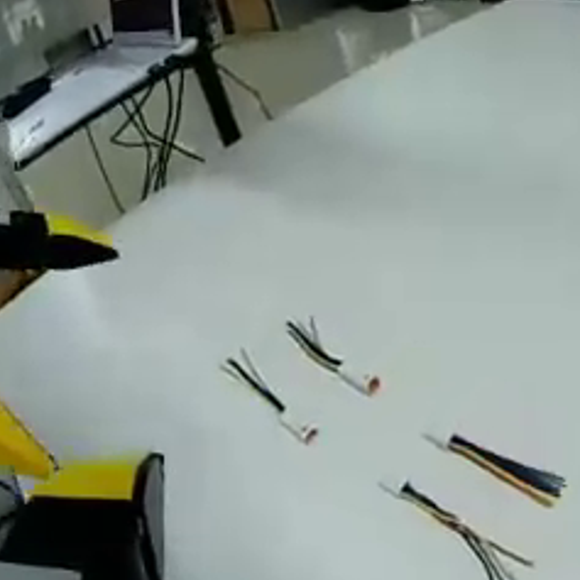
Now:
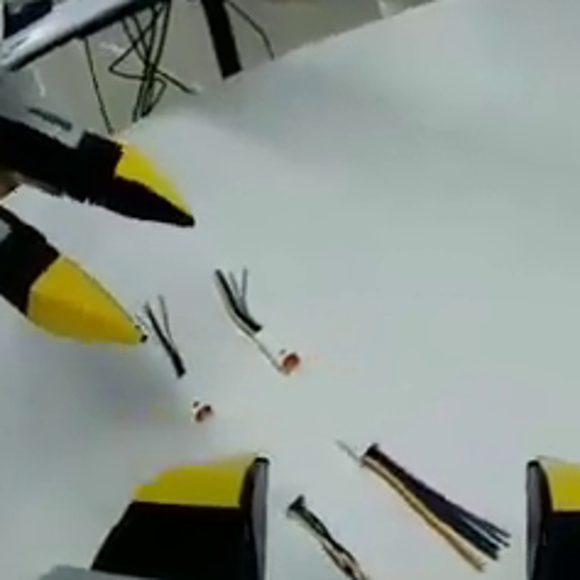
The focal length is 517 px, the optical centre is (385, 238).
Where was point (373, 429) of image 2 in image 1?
[453, 423]
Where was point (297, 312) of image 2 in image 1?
[373, 343]
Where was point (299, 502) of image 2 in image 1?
[407, 485]
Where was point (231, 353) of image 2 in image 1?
[319, 386]
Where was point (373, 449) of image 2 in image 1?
[454, 437]
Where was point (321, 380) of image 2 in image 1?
[401, 394]
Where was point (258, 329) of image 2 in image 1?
[339, 363]
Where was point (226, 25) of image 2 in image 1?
[220, 91]
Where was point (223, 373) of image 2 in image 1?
[317, 403]
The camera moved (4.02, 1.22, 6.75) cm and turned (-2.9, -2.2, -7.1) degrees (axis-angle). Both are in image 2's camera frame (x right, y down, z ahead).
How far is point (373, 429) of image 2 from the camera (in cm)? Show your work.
In image 1: (453, 423)
Lens distortion: too large to triangulate
Depth ≈ 21.2 cm
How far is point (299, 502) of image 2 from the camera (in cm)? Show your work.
In image 1: (407, 485)
Lens distortion: too large to triangulate
Depth ≈ 18.6 cm
